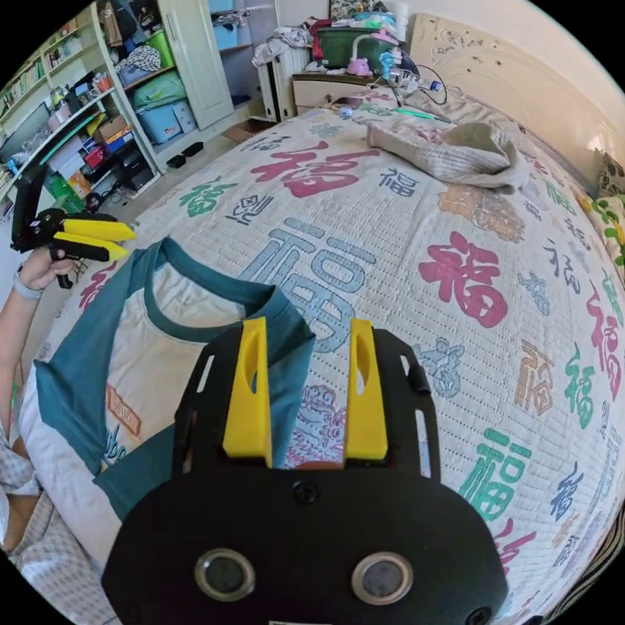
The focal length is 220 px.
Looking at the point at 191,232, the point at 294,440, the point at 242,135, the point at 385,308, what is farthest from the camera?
the point at 242,135

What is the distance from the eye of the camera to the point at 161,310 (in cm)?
23.4

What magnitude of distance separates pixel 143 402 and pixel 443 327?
1.130ft

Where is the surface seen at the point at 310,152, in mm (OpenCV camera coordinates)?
(-1, -338, 393)

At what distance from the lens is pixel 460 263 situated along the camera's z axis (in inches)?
9.65

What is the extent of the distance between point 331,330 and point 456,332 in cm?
13.7

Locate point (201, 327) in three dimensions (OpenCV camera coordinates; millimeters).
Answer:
(-122, 15, 221)

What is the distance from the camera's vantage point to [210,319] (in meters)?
0.225

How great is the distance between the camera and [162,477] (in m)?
0.152

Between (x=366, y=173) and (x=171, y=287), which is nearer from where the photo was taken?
(x=171, y=287)

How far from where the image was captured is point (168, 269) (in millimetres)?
266

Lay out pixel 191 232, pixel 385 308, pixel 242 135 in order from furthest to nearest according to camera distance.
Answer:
1. pixel 242 135
2. pixel 191 232
3. pixel 385 308

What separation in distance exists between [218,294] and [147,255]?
0.524 ft

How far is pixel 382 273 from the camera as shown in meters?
0.243

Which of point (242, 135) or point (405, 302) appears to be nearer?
point (405, 302)

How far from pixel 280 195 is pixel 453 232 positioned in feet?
0.867

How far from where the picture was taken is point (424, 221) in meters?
0.277

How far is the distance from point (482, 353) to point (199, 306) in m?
0.321

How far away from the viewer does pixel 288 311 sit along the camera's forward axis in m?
0.216

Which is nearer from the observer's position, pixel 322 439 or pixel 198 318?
pixel 322 439

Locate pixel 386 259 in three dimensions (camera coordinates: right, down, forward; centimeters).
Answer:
(8.9, -6.3, 25.0)

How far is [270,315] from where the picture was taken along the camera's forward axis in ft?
0.691

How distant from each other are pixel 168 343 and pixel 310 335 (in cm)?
16.3
